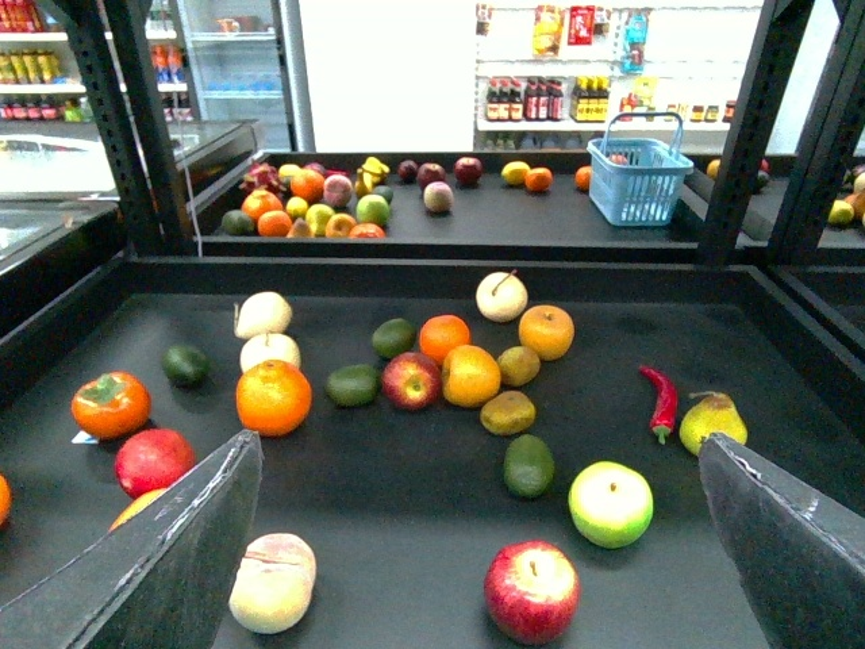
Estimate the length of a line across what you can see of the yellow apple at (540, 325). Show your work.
Real size ≈ 9.4 cm
Edges: (524, 312), (569, 348)
Size in the image = √((569 − 524)² + (348 − 312)²) = 58 px
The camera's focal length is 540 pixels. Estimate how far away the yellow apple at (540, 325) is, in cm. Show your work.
Depth = focal length × real size / size in the image = 540 × 9.4 / 58 = 87.5 cm
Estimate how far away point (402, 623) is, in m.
0.497
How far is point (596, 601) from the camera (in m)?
0.511
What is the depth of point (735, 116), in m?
0.928
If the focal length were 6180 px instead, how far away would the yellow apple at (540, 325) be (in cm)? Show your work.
Depth = focal length × real size / size in the image = 6180 × 9.4 / 58 = 1001.6 cm
